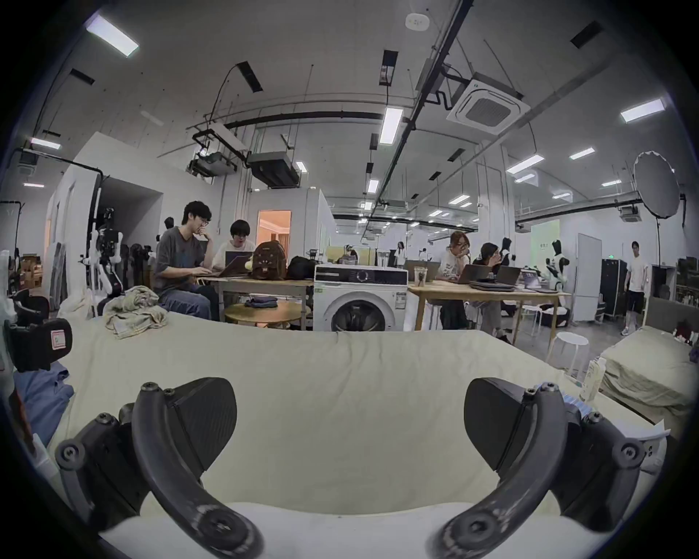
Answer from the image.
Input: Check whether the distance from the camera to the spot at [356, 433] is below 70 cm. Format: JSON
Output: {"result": true}
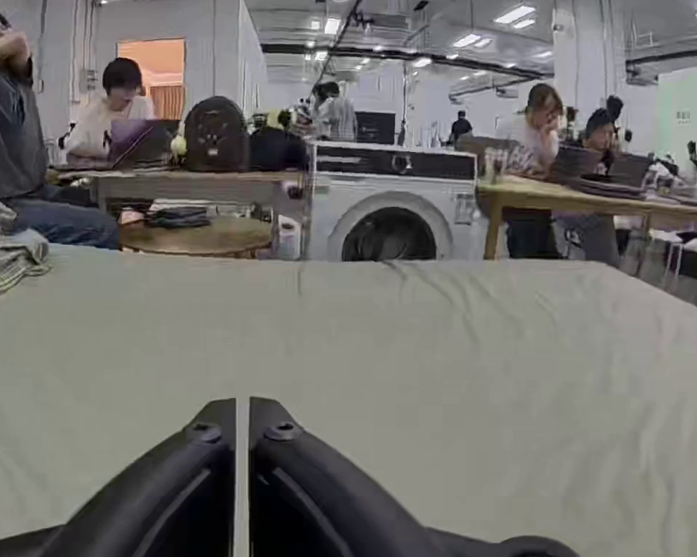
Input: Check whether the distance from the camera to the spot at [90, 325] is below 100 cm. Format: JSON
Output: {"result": true}
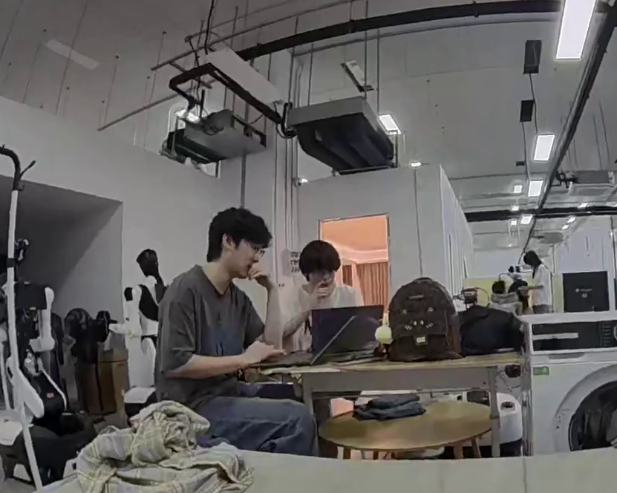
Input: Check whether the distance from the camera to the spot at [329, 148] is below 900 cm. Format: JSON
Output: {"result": true}
